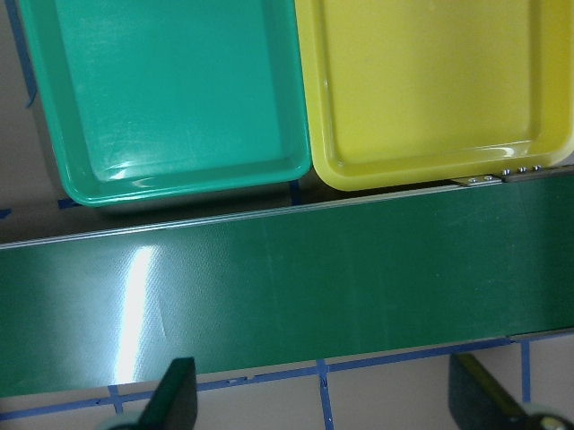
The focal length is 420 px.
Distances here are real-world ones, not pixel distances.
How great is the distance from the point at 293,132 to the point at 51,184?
25.7 cm

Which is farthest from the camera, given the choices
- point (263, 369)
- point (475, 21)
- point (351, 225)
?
point (263, 369)

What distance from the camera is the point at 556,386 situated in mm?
497

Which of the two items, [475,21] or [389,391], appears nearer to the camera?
[475,21]

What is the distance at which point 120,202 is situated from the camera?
0.415 metres

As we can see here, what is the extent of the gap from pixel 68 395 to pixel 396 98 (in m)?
0.495

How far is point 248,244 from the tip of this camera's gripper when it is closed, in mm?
227

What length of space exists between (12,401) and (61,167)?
0.966 feet

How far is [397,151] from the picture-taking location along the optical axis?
0.430m

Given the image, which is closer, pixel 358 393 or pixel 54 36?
pixel 54 36

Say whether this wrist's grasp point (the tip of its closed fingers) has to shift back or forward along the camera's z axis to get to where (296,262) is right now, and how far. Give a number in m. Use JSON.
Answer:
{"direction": "forward", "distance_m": 0.223}

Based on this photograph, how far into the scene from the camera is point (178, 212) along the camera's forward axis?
1.448 ft

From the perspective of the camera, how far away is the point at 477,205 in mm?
376

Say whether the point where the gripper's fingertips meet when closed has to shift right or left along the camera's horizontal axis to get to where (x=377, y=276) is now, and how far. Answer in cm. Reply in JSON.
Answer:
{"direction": "right", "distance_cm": 7.0}

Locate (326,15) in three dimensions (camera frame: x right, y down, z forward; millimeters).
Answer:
(36, -192, 400)

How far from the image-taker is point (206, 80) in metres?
0.411

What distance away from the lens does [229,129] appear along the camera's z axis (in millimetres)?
422

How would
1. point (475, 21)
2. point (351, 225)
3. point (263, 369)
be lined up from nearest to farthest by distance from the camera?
point (351, 225)
point (475, 21)
point (263, 369)

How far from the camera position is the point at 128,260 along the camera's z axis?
1.248 feet

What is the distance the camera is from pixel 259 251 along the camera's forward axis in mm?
381

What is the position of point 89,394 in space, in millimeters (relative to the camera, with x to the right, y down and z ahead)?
(-232, 209, 483)

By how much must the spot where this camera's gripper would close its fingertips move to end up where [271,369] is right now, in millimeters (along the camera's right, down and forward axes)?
(-32, 121, 323)

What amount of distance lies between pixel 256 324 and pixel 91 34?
0.321 meters

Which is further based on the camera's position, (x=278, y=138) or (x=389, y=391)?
(x=389, y=391)

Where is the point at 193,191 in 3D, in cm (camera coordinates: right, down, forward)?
(-9.4, -2.3, 41.1)

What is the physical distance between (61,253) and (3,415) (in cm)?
26.5

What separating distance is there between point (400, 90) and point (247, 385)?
36.7cm
